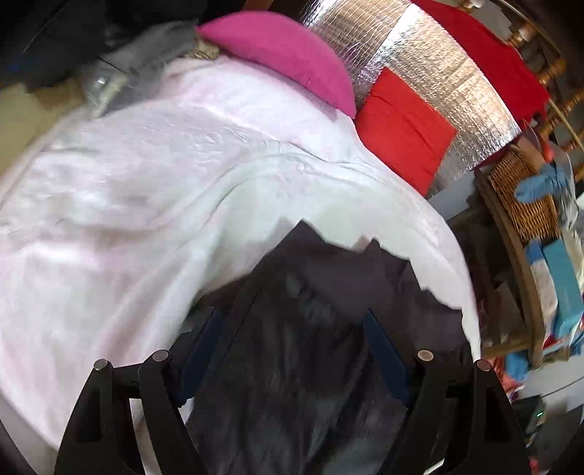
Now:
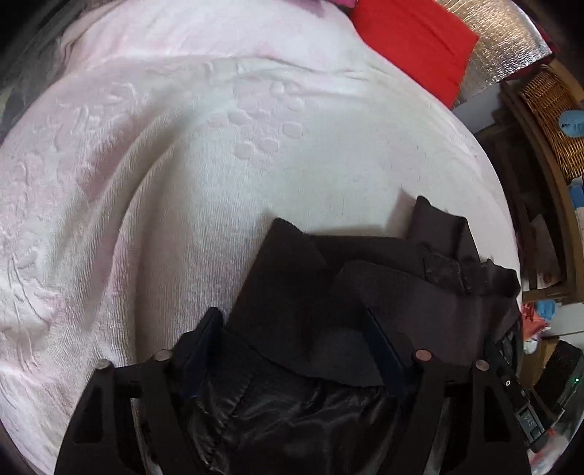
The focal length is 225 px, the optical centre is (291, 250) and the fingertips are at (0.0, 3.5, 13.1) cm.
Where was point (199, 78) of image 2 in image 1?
[260, 149]
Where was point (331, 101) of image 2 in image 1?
[330, 181]
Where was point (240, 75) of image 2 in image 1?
[281, 154]
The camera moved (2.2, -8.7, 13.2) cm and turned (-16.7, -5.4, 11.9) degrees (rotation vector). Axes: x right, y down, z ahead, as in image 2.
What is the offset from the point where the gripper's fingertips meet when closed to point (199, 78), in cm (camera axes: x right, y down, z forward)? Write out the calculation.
Same point in image 1: (260, 149)
Lens distortion: too large to triangulate
Estimated depth ≈ 15.3 cm
Right of the camera ≈ -8.7 cm
Down from the camera ≈ -16.2 cm
From the fingertips = (right, down, depth) − fingertips = (-8.7, -16.2, 15.3) − (0.0, 3.5, 13.1) = (-8.7, -19.7, 2.2) cm
Between the fingers? no
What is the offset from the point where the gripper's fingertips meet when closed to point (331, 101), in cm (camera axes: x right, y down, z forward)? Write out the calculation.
Same point in image 1: (330, 181)
Lens distortion: too large to triangulate
Estimated depth ≈ 20.8 cm
Right of the camera ≈ 4.5 cm
Down from the camera ≈ -16.7 cm
From the fingertips = (right, down, depth) − fingertips = (4.5, -16.7, 20.8) − (0.0, 3.5, 13.1) = (4.5, -20.2, 7.7) cm
Between the fingers? no
